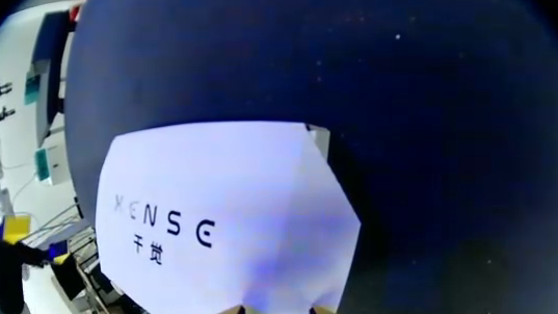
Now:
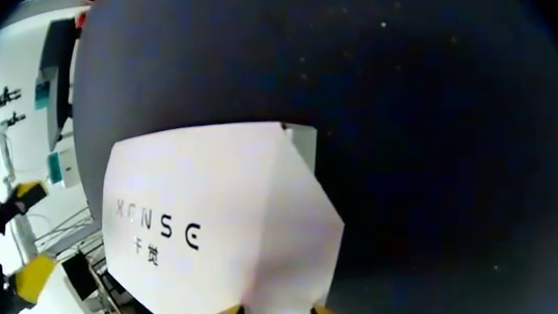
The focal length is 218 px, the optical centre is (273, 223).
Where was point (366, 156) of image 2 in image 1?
[376, 158]
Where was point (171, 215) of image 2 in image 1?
[181, 212]
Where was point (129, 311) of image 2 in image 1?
[117, 310]
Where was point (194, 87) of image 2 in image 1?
[204, 83]
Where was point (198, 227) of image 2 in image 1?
[213, 224]
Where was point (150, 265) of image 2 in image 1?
[152, 264]
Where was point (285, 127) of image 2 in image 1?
[309, 128]
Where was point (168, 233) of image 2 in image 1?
[176, 230]
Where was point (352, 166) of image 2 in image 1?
[363, 168]
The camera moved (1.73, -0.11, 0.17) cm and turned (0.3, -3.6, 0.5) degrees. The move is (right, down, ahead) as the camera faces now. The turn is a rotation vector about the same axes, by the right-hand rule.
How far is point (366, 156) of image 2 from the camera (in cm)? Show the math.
In image 1: (376, 158)
Lens distortion: too large to triangulate
Estimated depth ≈ 11.4 cm
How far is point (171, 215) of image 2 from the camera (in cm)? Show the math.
In image 1: (181, 212)
Lens distortion: too large to triangulate
Estimated depth ≈ 14.6 cm
